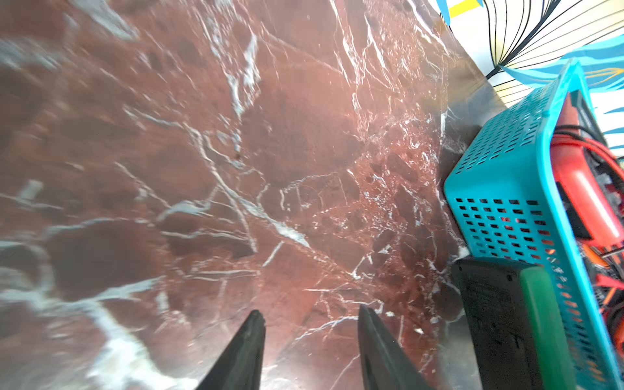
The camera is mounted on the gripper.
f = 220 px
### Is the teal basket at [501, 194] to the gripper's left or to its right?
right

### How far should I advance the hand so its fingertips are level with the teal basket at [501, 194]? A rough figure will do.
13 cm

